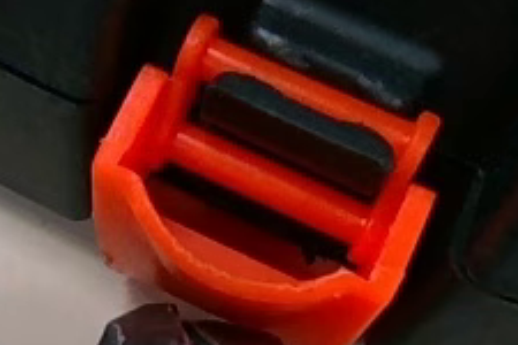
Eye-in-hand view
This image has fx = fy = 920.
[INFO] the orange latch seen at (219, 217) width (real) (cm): 2.9
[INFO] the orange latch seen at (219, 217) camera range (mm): 89
